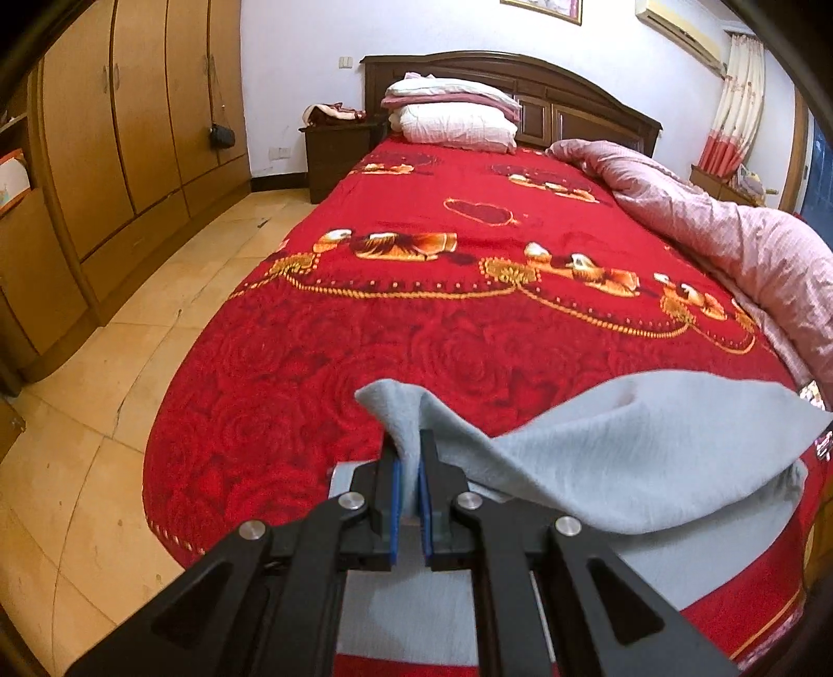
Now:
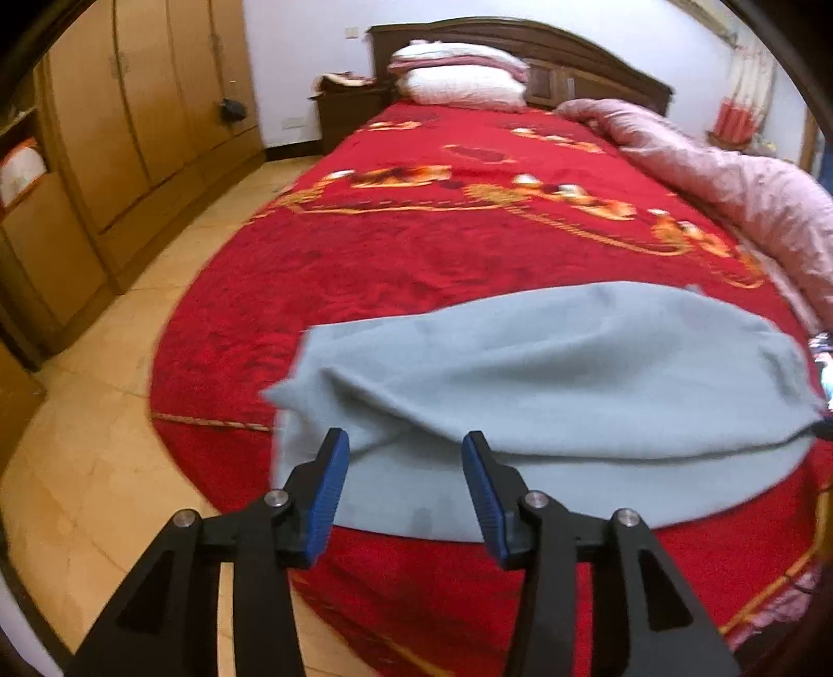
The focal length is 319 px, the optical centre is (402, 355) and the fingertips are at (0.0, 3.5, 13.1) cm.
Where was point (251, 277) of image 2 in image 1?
[251, 380]
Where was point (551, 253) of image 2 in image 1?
[570, 354]
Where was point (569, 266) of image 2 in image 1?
[589, 373]
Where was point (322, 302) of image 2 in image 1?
[338, 431]
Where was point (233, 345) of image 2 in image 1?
[240, 477]
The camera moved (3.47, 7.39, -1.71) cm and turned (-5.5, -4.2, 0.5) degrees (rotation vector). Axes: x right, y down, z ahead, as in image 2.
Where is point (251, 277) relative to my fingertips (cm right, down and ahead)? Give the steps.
Match in image 1: (251, 380)
Lens distortion: too large to triangulate
Depth by eye ≈ 28.2 cm
Right of the camera ≈ -14.8 cm
Down from the camera ≈ -7.7 cm
Offset = (right, down, depth) − fingertips = (-14.8, -7.7, 28.2) − (0.0, 3.5, 13.1) = (-14.8, -11.2, 15.1) cm
Between the fingers? no
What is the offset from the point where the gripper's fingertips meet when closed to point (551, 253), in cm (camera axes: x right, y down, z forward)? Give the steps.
Match in image 1: (570, 354)
Lens distortion: too large to triangulate
Depth by eye ≈ 27.9 cm
Right of the camera ≈ 14.6 cm
Down from the camera ≈ -10.1 cm
Offset = (right, down, depth) − fingertips = (14.6, -10.1, 27.9) − (0.0, 3.5, 13.1) = (14.6, -13.6, 14.8) cm
Between the fingers? no
